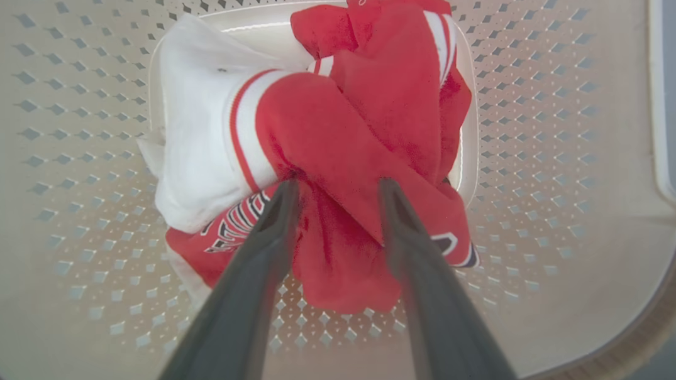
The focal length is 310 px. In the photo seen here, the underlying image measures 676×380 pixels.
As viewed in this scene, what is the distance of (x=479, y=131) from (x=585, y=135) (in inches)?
3.52

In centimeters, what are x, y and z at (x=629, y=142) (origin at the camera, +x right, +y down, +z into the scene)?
(15.2, -2.5, 15.2)

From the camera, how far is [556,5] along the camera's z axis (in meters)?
0.165

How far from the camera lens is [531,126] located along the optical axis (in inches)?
8.26

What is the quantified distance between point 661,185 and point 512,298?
9.4 cm

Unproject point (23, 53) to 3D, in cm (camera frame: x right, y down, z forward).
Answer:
(-14.6, -6.3, 13.5)

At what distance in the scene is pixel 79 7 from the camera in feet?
0.503

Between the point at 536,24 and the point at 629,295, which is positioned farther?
the point at 536,24

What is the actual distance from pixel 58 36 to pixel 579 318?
0.295 metres

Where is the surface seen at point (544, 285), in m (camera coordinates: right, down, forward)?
(0.118, 0.055, 0.176)

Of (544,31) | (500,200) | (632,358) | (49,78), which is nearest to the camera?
(632,358)

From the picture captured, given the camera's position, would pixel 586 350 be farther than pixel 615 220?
No

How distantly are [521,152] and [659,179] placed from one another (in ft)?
0.289

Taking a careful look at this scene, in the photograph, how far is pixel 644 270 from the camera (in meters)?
0.138

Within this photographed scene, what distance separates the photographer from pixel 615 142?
158 mm

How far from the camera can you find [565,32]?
16.9cm

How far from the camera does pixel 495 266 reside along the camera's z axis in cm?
21.0

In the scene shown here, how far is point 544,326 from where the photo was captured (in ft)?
0.509

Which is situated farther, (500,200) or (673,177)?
(500,200)

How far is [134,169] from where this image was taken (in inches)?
8.24

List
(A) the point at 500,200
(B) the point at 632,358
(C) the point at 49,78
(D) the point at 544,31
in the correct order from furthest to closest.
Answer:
(A) the point at 500,200 > (D) the point at 544,31 > (C) the point at 49,78 > (B) the point at 632,358

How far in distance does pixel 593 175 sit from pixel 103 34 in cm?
29.8
